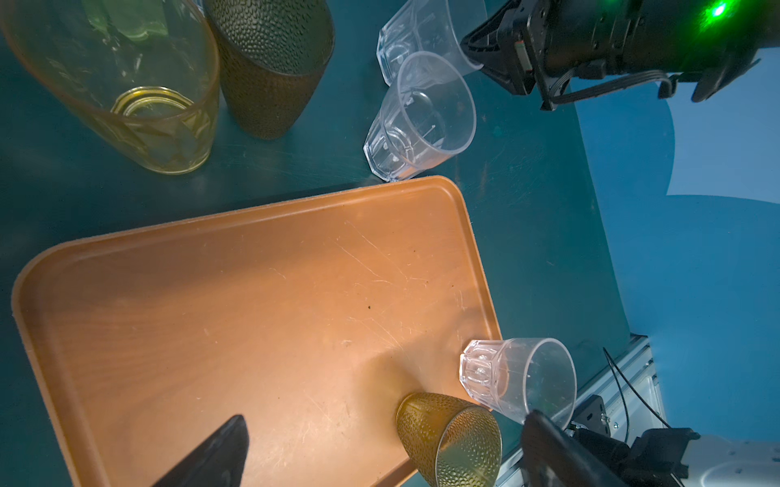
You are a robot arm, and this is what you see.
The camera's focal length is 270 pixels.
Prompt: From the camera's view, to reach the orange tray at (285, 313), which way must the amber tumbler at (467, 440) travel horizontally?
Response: left

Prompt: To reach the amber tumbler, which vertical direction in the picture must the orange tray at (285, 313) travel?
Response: down

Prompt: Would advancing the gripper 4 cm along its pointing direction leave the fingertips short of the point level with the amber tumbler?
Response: Yes.

